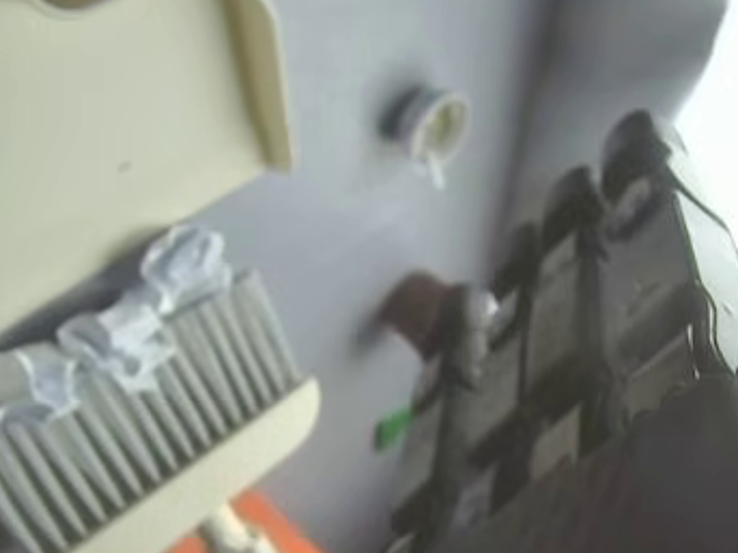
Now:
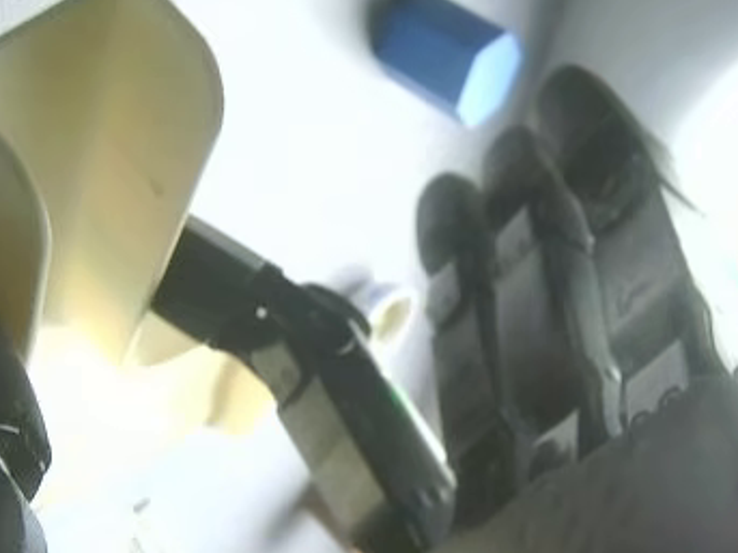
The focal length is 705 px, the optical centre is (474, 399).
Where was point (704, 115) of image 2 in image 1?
out of view
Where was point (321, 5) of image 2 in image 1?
out of view
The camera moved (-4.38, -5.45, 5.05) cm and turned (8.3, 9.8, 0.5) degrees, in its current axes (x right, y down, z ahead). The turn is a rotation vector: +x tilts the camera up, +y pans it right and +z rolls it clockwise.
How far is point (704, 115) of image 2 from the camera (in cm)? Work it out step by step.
In image 1: out of view, so can't triangulate
Depth ≈ 32.5 cm
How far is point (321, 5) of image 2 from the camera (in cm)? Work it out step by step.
In image 1: out of view, so can't triangulate
Depth ≈ 20.5 cm
